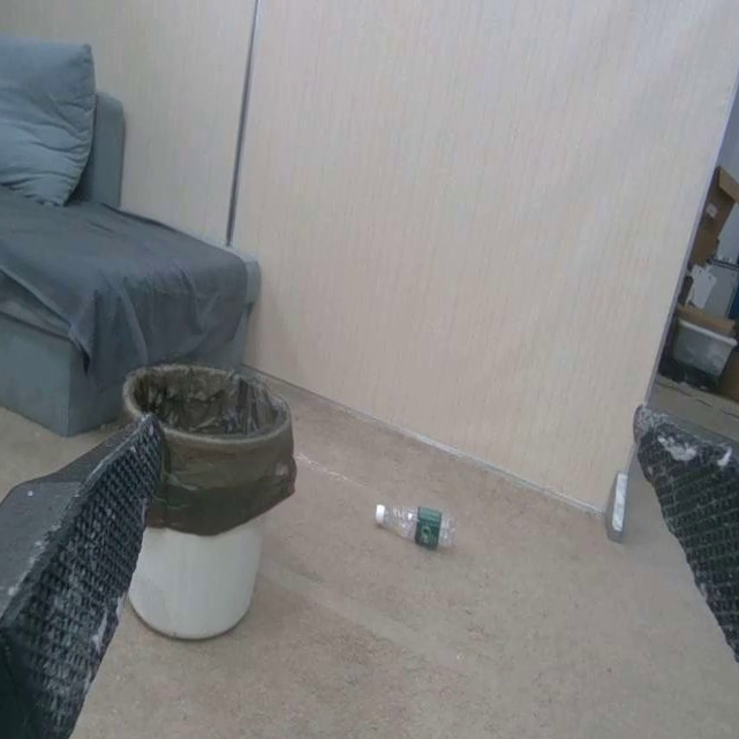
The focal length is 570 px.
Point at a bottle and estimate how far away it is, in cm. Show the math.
Position in the image: (424, 526)
Endpoints: (380, 505), (452, 539)
Span in the image = √((452 - 380)² + (539 - 505)²) = 80 px
Real span ≈ 17.3 cm
Depth = focal length · real span / span in the image = 570 · 17.3 / 80 = 123.3 cm
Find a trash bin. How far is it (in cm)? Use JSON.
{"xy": [228, 468], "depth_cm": 78.6}
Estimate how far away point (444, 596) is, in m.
1.112
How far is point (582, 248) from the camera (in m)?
1.544
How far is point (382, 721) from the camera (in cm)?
81.0
